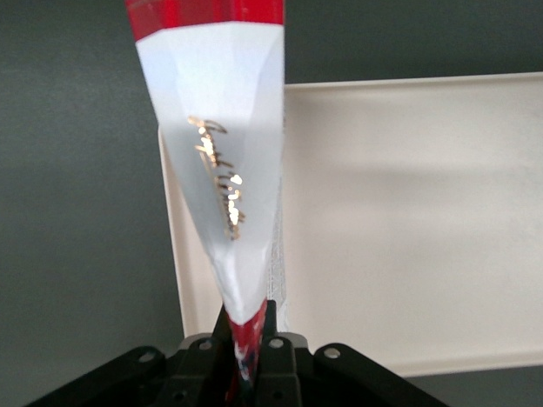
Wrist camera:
the surface at (157, 346) compared to the red cookie box at (224, 168), nearer: The red cookie box at (224, 168).
3D distance between the red cookie box at (224, 168) and the surface at (519, 141): 12 inches.
the surface at (519, 141) distance from lens: 11 inches.
